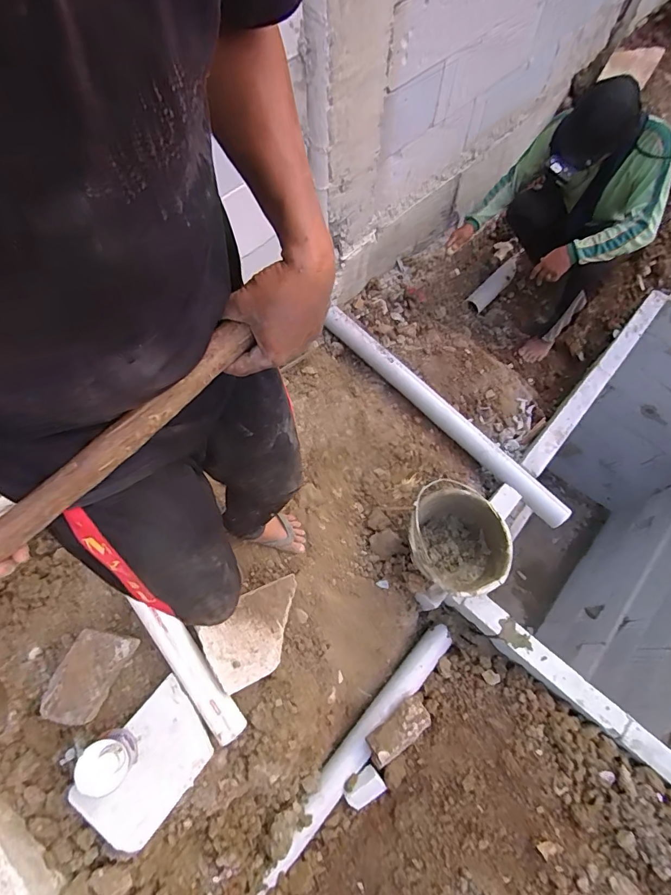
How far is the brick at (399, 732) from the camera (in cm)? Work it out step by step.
Edges: (425, 707), (372, 761)
True size: about 21.9 cm
Size in pixels = sqrt((425 - 372)^2 + (761 - 707)^2) = 76 px
Focal length: about 430 px
Depth = focal length * true size / size in pixels = 430 * 21.9 / 76 = 123.9 cm
